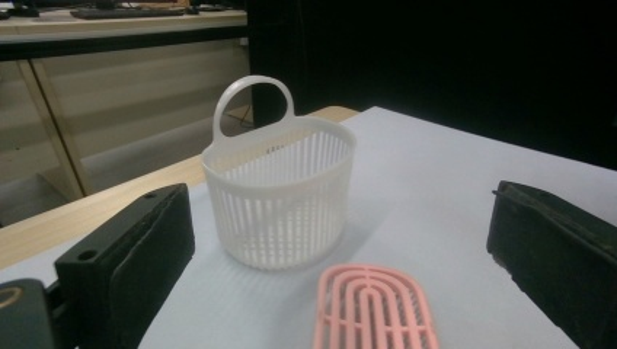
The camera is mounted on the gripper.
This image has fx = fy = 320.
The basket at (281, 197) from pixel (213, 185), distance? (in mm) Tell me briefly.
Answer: Approximately 53 mm.
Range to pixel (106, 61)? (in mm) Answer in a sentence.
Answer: Pixel (106, 61) sits about 1190 mm away.
